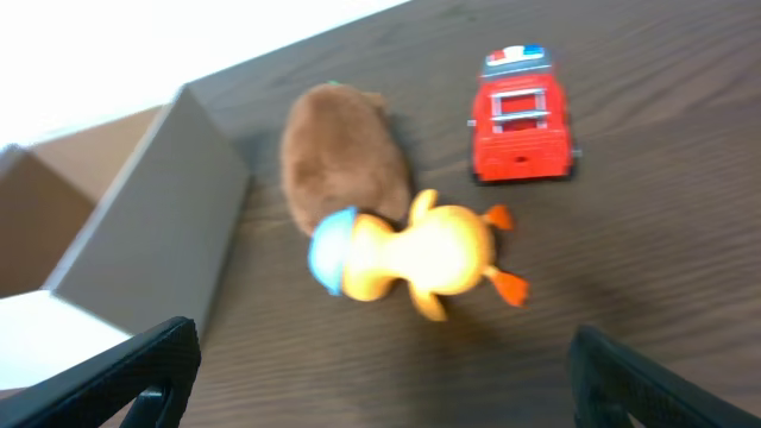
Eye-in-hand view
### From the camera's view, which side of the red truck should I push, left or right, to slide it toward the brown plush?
right

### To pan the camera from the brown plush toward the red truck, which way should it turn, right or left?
right

